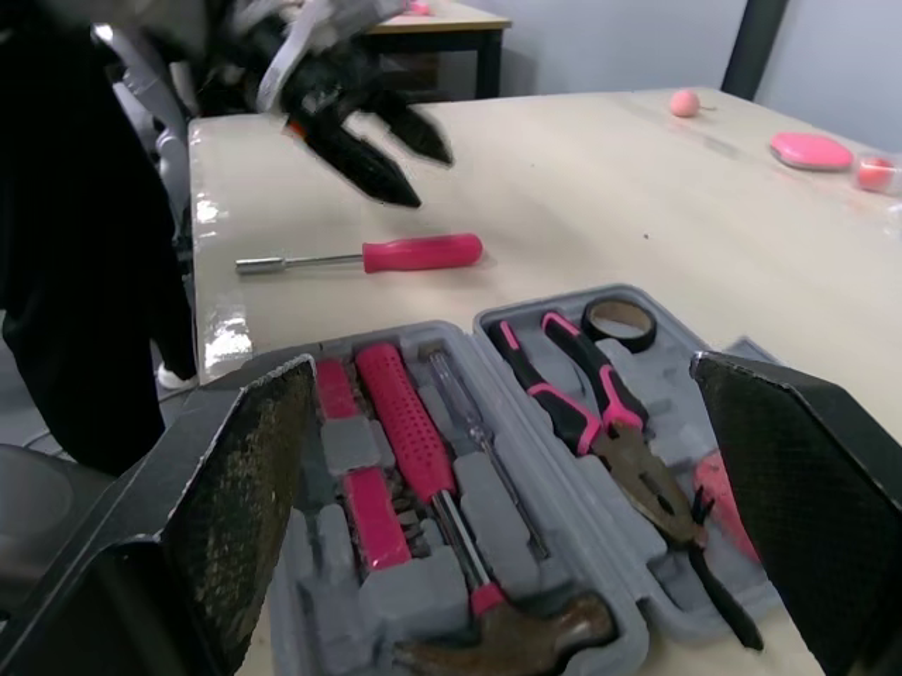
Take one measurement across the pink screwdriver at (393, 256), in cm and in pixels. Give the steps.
Real size: about 17.6 cm
Opposite edges: (237, 270), (483, 248)
Size in the image = sqrt((483 - 237)^2 + (270 - 248)^2) = 247 px
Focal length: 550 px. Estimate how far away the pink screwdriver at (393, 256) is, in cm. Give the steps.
Depth = focal length * real size / size in the image = 550 * 17.6 / 247 = 39.2 cm
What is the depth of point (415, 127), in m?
0.389
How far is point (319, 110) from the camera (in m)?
0.319
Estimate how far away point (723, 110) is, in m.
0.773
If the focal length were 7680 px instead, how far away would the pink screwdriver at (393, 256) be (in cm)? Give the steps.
Depth = focal length * real size / size in the image = 7680 * 17.6 / 247 = 547.2 cm
